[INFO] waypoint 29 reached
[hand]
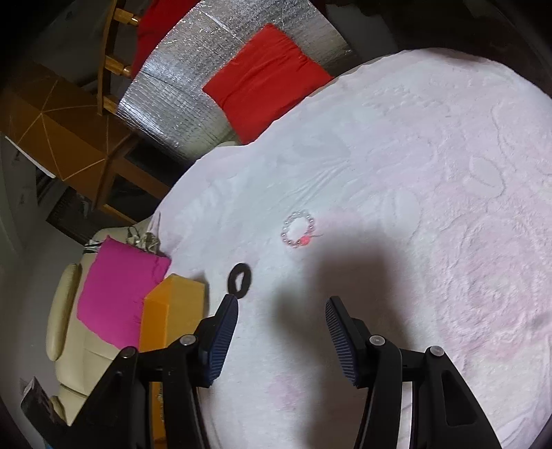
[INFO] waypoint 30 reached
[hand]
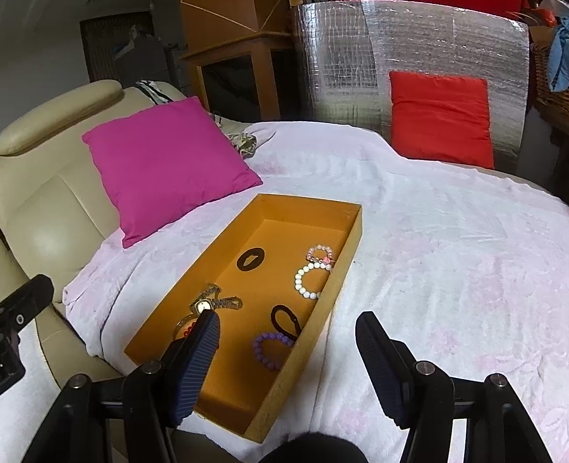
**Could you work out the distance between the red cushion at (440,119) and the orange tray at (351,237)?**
Approximately 74.3 centimetres

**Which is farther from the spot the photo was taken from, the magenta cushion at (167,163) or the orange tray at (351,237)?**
The magenta cushion

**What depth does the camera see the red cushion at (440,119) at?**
Approximately 78.5 centimetres

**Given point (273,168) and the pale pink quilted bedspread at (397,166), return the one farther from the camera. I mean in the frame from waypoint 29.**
Point (273,168)

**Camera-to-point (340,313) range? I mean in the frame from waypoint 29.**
Approximately 9.5 centimetres

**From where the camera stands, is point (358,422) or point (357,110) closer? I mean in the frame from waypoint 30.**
Point (358,422)

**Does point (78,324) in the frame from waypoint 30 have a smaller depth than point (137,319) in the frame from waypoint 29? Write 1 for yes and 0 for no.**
1

